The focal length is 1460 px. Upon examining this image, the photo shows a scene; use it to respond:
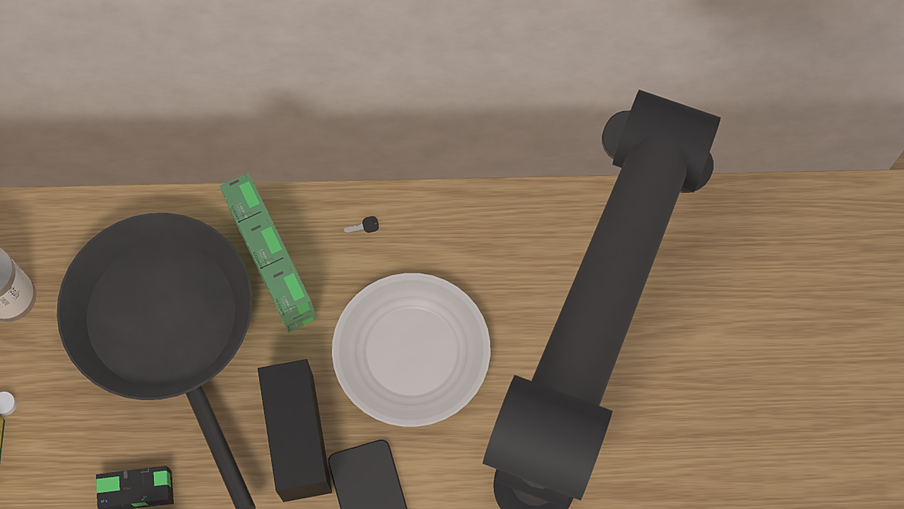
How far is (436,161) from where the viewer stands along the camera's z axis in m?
2.327

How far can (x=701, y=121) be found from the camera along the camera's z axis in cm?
134.6

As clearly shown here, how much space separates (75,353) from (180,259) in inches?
6.94

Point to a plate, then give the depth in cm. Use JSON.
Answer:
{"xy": [411, 349], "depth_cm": 181.6}

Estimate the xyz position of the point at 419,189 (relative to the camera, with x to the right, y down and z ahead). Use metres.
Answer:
(-0.042, -0.085, 1.888)

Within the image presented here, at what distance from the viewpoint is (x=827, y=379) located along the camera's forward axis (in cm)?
180.9

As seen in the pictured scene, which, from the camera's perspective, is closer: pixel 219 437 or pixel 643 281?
pixel 643 281

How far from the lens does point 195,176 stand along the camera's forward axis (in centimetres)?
236.5

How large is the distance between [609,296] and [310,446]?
1.986 feet

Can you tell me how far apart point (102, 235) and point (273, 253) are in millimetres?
228

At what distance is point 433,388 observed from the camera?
1.800 meters

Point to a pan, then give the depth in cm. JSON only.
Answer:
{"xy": [159, 317], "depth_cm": 182.8}

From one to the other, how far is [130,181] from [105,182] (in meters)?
0.040

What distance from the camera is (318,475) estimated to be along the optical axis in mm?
1686

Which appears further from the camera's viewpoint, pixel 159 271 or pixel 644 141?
pixel 159 271

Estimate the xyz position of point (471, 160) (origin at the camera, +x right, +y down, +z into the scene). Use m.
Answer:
(0.031, -0.150, 2.325)

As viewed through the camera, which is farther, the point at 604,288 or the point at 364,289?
the point at 364,289

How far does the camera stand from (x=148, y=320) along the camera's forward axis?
1827mm

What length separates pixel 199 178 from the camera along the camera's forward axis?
237.4 cm
